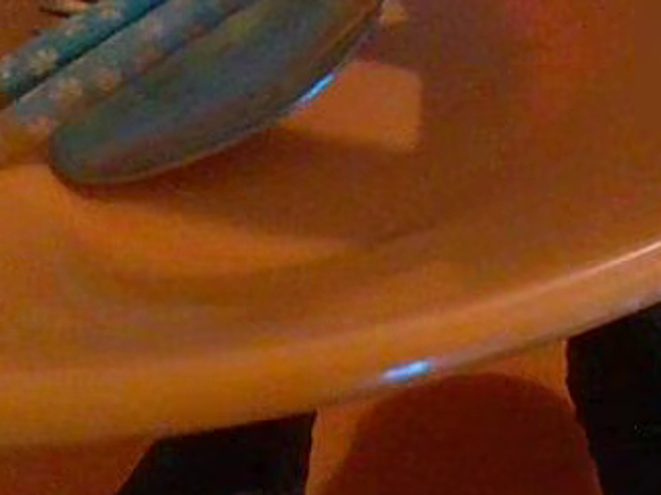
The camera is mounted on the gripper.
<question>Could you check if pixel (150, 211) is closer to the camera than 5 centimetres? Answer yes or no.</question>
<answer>no</answer>
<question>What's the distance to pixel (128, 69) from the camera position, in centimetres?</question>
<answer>12.2 centimetres, roughly.</answer>
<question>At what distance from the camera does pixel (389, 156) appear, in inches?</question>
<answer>Roughly 4.9 inches from the viewpoint.</answer>
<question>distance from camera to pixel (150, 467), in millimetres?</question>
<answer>Approximately 72 millimetres.</answer>
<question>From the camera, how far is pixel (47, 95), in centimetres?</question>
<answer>The camera is 12.1 centimetres from pixel (47, 95).</answer>
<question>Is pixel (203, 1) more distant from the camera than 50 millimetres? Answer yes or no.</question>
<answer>yes</answer>
